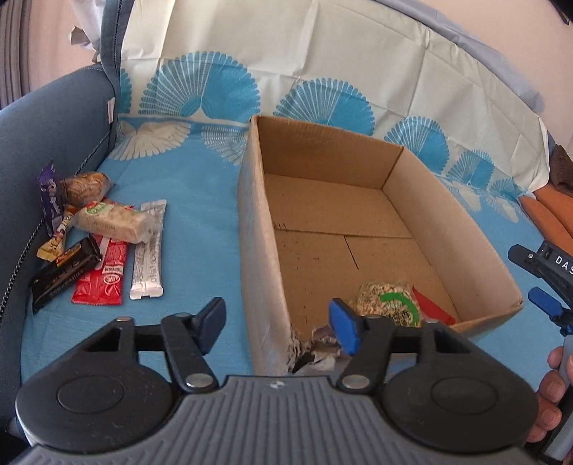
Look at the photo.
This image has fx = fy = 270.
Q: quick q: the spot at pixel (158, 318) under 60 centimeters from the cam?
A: Yes.
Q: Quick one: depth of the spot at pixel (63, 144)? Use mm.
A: 277 millimeters.
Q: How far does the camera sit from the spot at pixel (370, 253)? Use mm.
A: 361 millimeters.
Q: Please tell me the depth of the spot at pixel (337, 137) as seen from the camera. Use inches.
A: 15.6 inches.
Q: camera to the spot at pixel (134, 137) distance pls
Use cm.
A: 49.3 centimeters.
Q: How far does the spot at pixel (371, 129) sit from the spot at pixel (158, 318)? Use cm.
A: 63.8 centimeters.
